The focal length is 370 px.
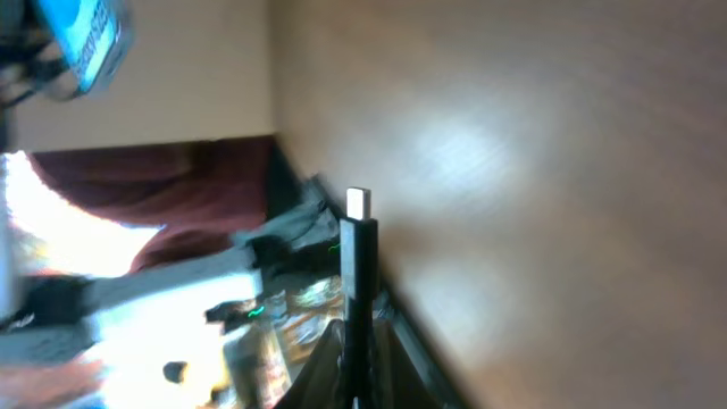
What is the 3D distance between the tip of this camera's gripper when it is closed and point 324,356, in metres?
0.025

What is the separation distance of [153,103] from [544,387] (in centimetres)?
93.2

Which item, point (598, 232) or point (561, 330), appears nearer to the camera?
point (598, 232)

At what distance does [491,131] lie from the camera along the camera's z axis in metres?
0.298

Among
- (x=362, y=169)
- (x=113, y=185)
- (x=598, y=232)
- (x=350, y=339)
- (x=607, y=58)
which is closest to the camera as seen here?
(x=350, y=339)

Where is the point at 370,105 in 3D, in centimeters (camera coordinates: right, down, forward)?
(1.4, -12.9, 48.3)

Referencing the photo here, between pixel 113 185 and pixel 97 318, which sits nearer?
pixel 97 318

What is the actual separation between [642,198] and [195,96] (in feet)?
3.023

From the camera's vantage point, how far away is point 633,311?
21.8 cm

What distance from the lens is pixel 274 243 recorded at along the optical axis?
0.531 m

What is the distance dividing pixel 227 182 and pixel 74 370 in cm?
277.5

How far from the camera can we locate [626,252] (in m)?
0.216

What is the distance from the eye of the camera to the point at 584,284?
24.4 centimetres

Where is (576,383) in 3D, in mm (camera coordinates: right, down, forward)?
(156, 130, 264)

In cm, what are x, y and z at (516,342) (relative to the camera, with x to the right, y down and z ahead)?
(13.3, 11.9, 31.4)

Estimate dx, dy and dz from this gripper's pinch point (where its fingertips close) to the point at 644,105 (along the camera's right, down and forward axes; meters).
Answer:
(0.152, -0.087, 0.100)

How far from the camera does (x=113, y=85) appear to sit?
2.655 ft

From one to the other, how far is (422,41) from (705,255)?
282 millimetres

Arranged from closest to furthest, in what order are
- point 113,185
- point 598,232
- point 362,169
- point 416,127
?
1. point 598,232
2. point 416,127
3. point 362,169
4. point 113,185

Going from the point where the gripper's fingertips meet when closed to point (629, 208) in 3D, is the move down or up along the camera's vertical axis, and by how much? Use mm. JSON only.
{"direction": "up", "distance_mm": 32}

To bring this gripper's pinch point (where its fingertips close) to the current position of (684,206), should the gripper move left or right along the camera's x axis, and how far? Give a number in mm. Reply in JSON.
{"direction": "right", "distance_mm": 165}

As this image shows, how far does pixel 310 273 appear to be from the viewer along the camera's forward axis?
0.530 meters

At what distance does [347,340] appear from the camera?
0.261 feet

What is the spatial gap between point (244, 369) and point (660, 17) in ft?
5.703

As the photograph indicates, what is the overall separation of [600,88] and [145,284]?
50.0 cm

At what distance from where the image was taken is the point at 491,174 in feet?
1.005

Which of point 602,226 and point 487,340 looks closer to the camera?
point 602,226
